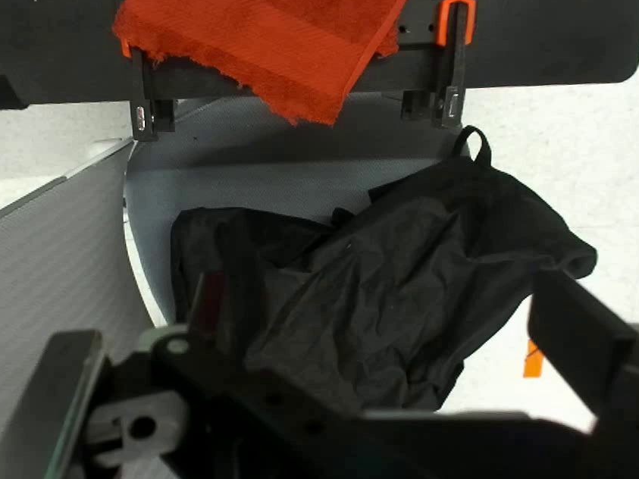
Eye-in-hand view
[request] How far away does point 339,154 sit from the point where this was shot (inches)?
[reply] 29.8 in.
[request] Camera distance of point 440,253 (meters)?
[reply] About 0.620 m from the camera.
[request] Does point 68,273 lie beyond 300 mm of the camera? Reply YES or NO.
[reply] YES
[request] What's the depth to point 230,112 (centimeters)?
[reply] Close to 72.5 cm.
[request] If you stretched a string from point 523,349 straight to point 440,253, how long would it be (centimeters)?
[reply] Just about 97.3 cm.
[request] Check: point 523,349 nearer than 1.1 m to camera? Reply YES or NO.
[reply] NO
